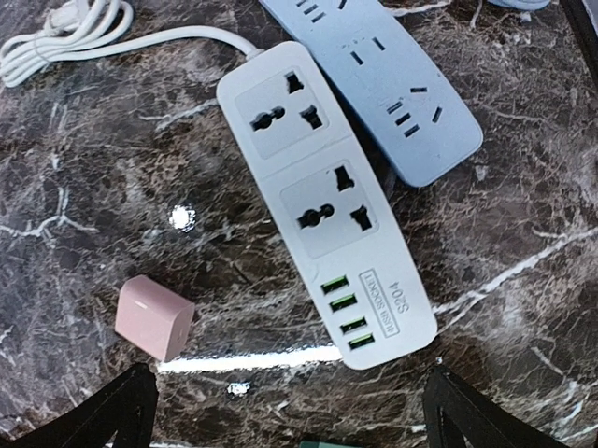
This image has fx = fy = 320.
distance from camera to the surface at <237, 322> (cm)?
About 18.9 cm.
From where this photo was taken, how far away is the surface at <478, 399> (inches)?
The surface at <478, 399> sits about 2.6 in away.
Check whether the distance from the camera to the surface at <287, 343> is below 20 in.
yep
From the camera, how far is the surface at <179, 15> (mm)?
About 174 mm from the camera.
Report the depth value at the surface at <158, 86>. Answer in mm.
About 183 mm from the camera.
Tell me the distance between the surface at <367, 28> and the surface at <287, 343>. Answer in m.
About 0.175 m.
